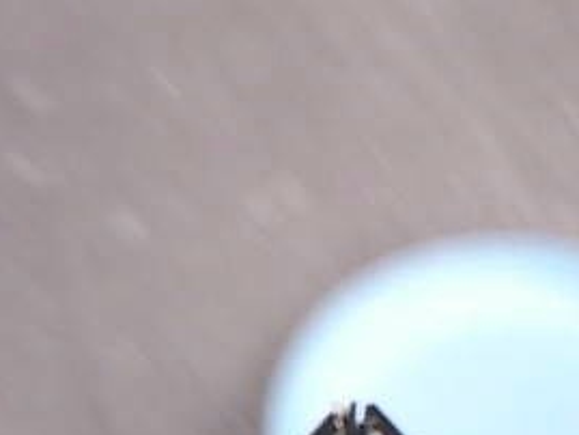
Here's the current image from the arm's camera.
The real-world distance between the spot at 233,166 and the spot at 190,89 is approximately 88 millimetres.
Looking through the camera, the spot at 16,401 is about 429 millimetres away.
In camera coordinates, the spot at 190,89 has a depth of 612 millimetres.
